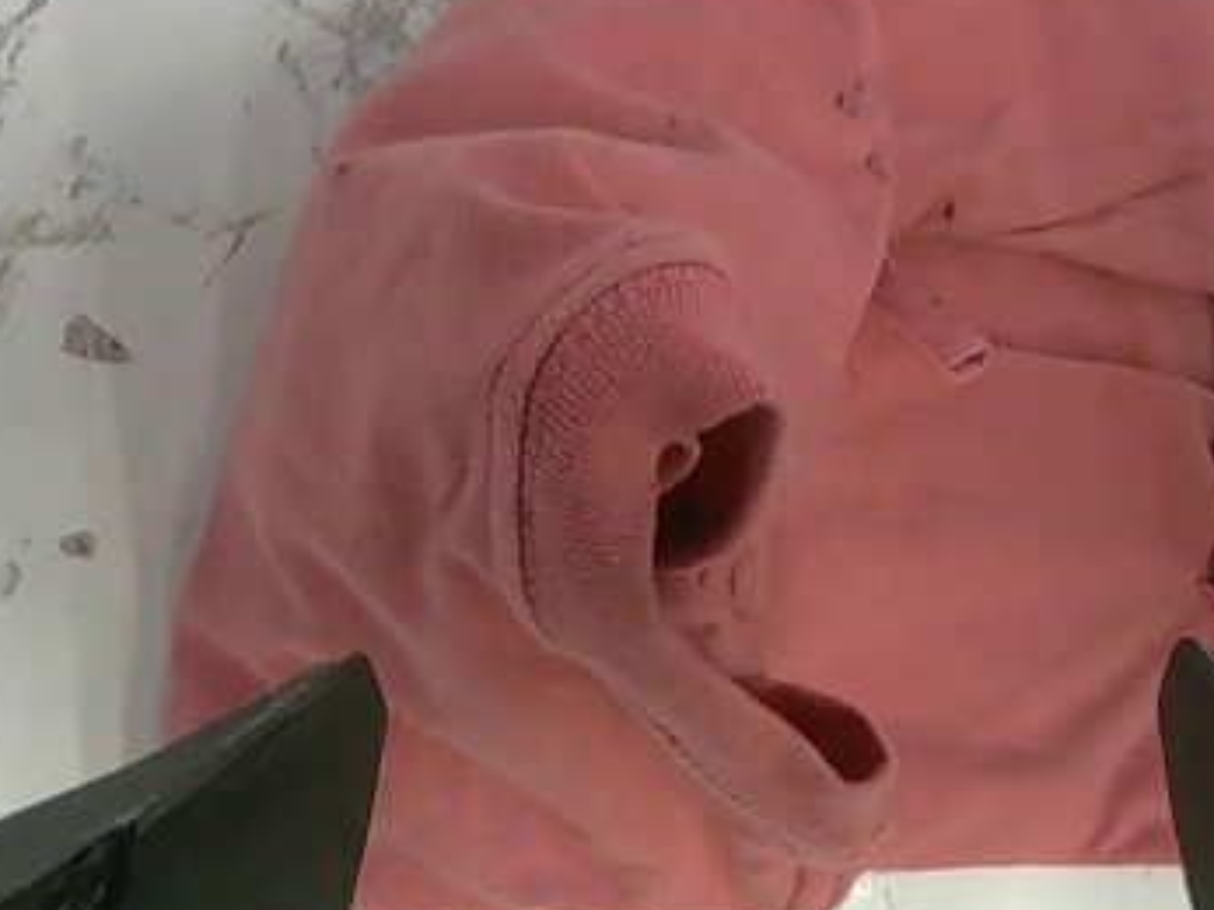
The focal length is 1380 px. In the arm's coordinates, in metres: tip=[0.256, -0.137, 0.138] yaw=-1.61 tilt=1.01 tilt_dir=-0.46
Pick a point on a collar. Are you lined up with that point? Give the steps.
Collar: at (687, 456)
Spot straight below the gripper: (646, 667)
Gap right in the picture ≈ 0.008 m
Gap up in the picture ≈ 0.026 m
Picture right, in the arm's axes = (cos(yaw), sin(yaw)) = (cos(-1.61), sin(-1.61)) = (-0.039, -0.999)
Picture up, in the arm's axes = (-sin(yaw), cos(yaw)) = (0.999, -0.039)
Move = gap right × picture right + gap up × picture up = 0.008 × (-0.039, -0.999) + 0.026 × (0.999, -0.039) = (0.026, -0.009) m
Target = tip + move = (0.256, -0.137) + (0.026, -0.009) = (0.282, -0.146) m
Distance to move = √(0.026² + (-0.009)²) = 0.028 m
Lined up (within 0.02 m)? 0.028 ≥ 0.02, so no
